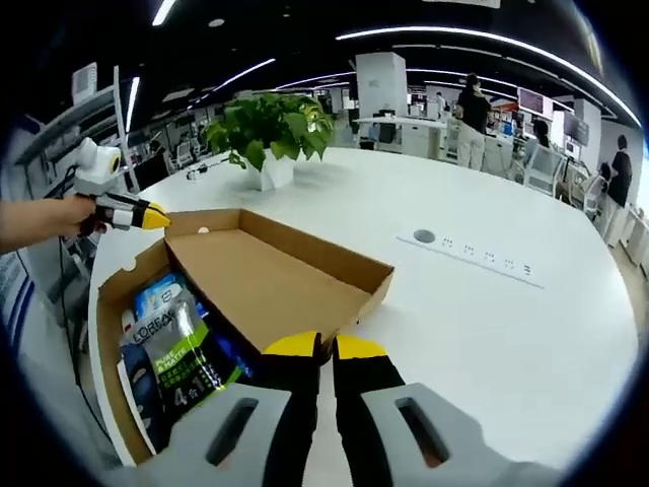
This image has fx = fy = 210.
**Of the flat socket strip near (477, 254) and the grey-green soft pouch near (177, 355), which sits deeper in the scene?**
The flat socket strip is farther.

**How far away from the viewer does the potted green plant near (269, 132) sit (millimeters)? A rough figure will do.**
I'd say 476 millimeters.

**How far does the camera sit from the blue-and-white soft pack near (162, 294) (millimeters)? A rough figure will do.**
It's about 236 millimeters away.

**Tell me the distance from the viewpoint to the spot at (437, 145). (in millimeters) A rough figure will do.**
2603 millimeters.

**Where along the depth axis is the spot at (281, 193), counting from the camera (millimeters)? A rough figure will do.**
Somewhere near 578 millimeters.

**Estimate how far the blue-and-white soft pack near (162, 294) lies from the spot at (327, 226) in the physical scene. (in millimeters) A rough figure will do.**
Straight line: 312 millimeters.

